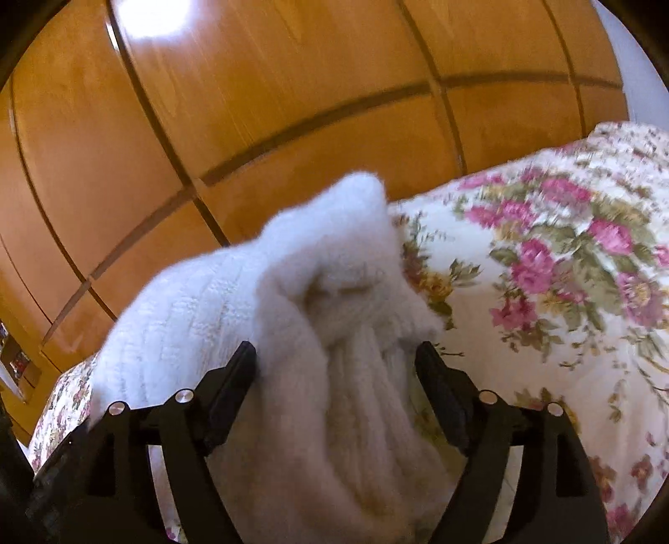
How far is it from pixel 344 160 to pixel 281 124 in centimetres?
10.1

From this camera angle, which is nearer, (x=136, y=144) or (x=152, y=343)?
(x=152, y=343)

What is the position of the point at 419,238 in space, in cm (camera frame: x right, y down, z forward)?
(7.4, -3.7, 21.2)

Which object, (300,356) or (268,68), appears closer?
(300,356)

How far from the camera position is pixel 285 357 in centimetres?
9.8

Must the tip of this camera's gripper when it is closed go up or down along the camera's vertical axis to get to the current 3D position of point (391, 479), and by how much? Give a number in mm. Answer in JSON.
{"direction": "down", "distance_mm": 47}

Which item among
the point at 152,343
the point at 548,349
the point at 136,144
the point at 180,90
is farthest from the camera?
the point at 136,144

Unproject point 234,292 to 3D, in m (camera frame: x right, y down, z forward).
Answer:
(-0.061, 0.007, 0.148)

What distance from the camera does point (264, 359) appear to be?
0.100 metres

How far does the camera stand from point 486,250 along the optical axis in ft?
0.564

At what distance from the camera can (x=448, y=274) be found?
17.0 cm

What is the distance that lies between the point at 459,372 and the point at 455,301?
0.077 m

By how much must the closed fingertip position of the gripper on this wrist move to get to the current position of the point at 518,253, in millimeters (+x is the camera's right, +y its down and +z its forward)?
(136, -57, 26)

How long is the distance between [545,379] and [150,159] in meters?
0.490

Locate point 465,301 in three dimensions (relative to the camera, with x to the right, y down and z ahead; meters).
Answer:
(0.082, 0.013, 0.146)

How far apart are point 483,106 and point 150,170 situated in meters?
0.524

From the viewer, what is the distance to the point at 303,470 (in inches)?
3.08

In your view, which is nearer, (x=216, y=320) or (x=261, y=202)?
(x=216, y=320)

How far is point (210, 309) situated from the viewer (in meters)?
0.140

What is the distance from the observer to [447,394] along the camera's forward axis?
2.95 inches

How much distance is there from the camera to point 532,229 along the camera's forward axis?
16.6 cm

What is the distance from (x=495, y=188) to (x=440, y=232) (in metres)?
0.112

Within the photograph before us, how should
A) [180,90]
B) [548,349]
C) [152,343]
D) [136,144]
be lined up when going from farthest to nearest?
[136,144] > [180,90] > [152,343] > [548,349]

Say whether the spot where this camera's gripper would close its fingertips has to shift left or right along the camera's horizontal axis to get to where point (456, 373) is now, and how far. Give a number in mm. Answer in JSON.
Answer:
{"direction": "right", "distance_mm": 43}

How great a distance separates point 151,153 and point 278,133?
0.201 m

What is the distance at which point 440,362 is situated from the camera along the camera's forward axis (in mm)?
91

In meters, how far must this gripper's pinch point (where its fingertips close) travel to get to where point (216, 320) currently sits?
0.070
